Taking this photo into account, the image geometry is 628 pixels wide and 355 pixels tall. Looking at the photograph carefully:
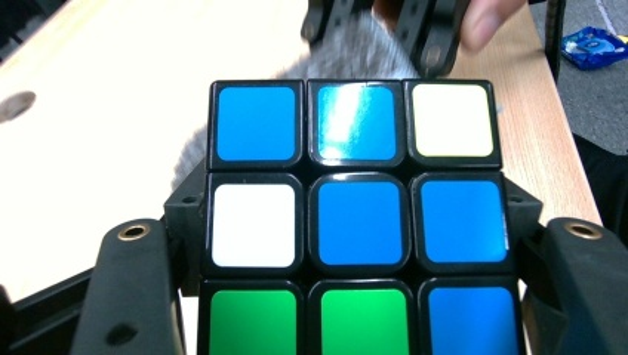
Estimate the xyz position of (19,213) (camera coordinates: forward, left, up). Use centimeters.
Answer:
(25.5, 23.5, -2.9)

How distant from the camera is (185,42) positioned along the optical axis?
1.182 ft

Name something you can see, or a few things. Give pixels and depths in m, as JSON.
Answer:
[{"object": "colour-tiled puzzle cube", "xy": [359, 222], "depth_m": 0.073}]

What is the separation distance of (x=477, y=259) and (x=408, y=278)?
0.052 ft

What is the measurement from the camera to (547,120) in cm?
22.4

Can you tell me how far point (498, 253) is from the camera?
0.07 m

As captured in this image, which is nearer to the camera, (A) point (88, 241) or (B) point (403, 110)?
(B) point (403, 110)

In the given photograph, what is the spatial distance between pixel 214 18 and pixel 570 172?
0.38 meters

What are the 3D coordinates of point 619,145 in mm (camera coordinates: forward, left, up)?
(943, -903, 95)

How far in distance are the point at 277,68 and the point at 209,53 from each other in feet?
0.29

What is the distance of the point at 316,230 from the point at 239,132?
1.16 inches

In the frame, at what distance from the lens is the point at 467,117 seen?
7.8cm

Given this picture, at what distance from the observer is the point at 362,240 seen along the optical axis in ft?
0.24

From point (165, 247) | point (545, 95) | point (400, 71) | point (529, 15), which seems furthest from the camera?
point (529, 15)

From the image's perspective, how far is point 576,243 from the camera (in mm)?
64

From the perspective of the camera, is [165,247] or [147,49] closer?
[165,247]

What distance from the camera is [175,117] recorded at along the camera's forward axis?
0.29 metres

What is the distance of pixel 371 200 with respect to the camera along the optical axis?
0.242ft
